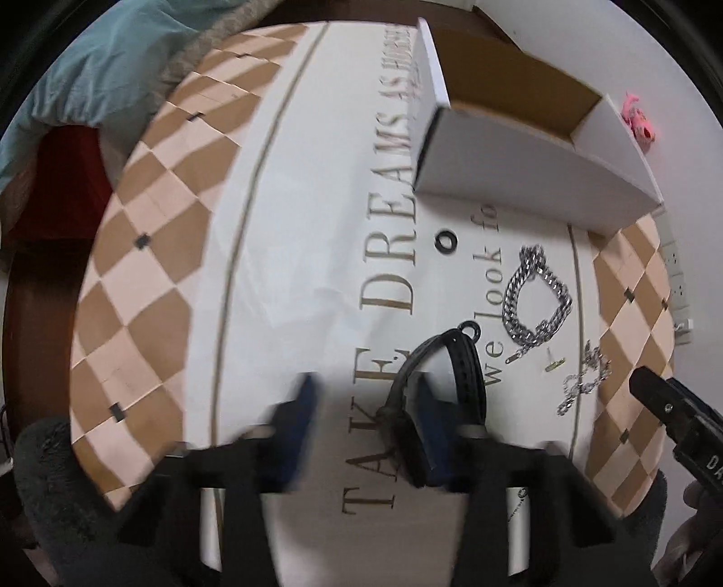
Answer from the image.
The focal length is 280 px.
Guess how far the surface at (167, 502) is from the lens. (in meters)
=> 0.046 meters or so.
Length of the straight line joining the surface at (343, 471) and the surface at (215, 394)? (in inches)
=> They're about 3.2 inches apart.
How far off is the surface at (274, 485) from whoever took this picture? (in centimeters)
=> Approximately 6.5 centimeters.
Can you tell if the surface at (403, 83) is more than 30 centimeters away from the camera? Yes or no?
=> no
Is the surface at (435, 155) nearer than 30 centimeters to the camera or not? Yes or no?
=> yes
